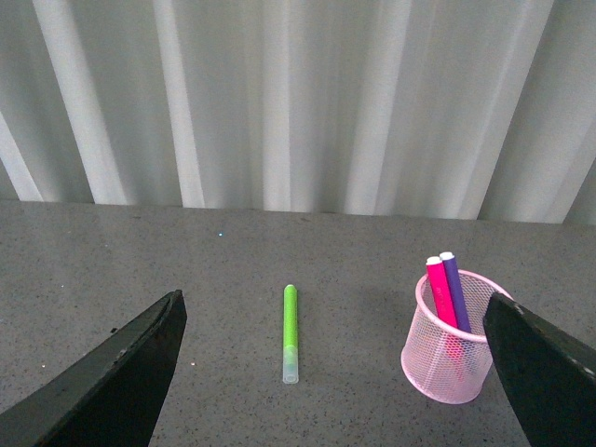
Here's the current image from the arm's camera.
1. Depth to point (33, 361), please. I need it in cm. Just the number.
38.0
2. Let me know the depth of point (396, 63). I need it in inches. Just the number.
20.4
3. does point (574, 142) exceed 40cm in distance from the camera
Yes
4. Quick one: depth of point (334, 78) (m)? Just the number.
0.576
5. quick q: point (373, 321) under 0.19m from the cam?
No
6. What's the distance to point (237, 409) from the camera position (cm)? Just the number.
34.4
